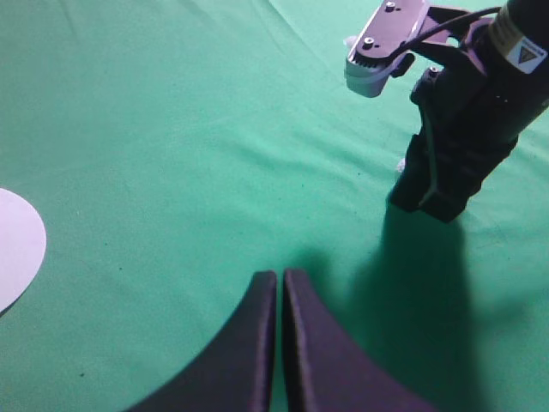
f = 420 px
Estimate the distance from the camera to the white plate at (14, 249). (in centimetres) Round it.
30

what's the gap in depth from the spot at (35, 330) to the spot at (425, 67)
(in centimetres) Round it.
19

depth check: the spot at (211, 372) beyond the spot at (340, 243)?
no

